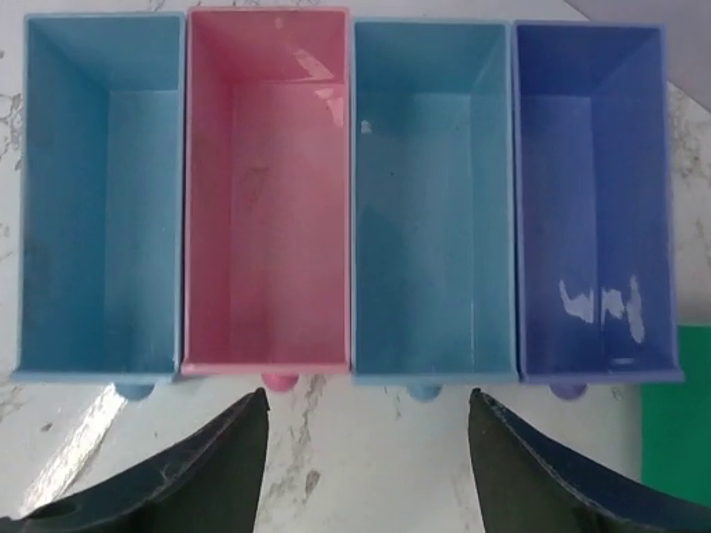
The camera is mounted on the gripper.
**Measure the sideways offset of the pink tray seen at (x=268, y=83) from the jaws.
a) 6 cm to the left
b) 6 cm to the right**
a

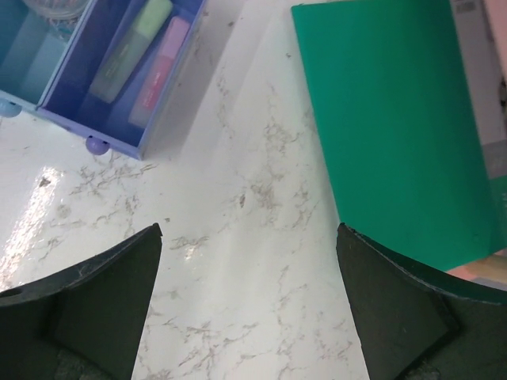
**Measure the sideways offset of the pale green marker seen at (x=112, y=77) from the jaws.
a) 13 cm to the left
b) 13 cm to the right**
a

